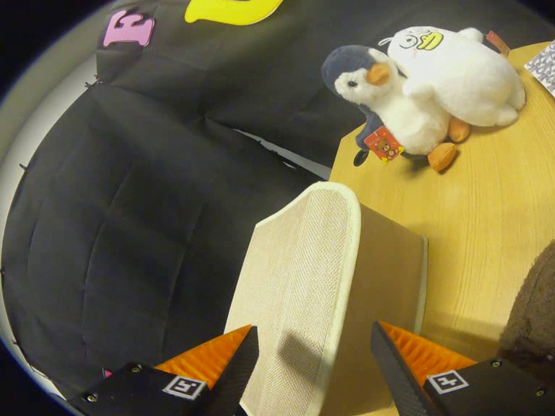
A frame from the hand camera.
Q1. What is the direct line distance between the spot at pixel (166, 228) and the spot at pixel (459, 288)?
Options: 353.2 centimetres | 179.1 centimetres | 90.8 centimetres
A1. 90.8 centimetres

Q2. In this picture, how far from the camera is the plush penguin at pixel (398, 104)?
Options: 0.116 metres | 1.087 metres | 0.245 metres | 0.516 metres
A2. 0.245 metres

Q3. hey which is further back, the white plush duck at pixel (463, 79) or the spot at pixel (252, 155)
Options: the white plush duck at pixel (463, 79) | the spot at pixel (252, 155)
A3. the spot at pixel (252, 155)

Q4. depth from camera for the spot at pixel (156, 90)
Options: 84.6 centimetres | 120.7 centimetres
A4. 84.6 centimetres

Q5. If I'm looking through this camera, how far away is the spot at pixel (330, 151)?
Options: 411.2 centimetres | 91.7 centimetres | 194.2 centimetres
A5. 91.7 centimetres

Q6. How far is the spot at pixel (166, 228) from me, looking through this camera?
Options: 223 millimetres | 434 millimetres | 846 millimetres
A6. 846 millimetres

